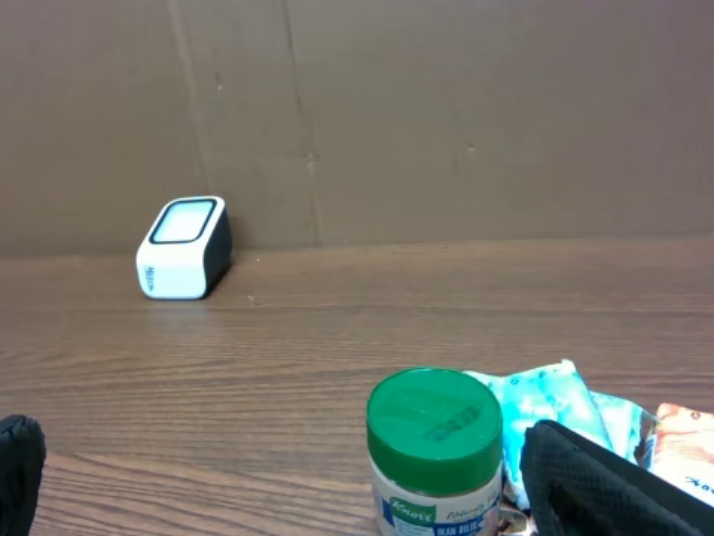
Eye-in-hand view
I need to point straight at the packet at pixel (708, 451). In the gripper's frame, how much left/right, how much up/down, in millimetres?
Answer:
right 223 millimetres, down 127 millimetres
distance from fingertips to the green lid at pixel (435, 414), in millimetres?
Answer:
160 millimetres
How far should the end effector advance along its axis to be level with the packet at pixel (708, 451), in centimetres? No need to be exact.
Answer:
12 centimetres
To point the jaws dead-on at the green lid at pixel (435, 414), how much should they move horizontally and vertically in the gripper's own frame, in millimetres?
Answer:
right 68 millimetres, down 92 millimetres
